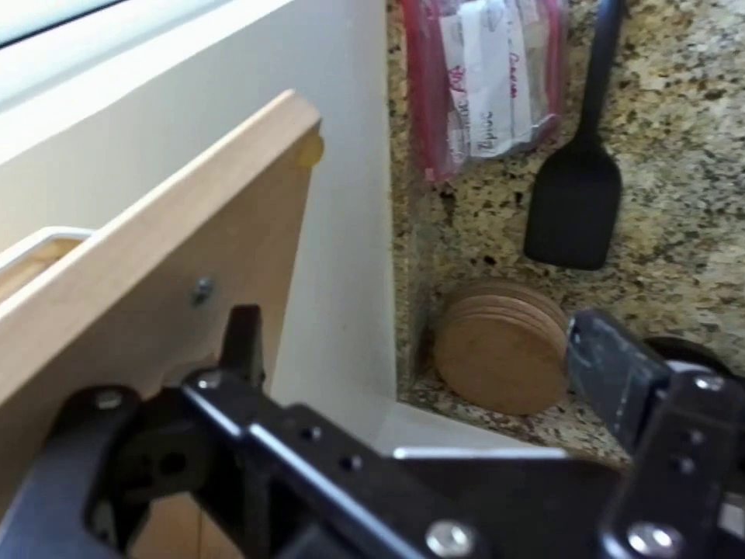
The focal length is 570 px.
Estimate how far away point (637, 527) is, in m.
0.071
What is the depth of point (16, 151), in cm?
24.4
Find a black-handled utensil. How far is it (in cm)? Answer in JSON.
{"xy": [577, 179], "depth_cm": 65.8}
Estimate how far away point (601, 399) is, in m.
0.145
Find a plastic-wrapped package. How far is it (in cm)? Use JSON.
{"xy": [484, 43], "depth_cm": 54.5}
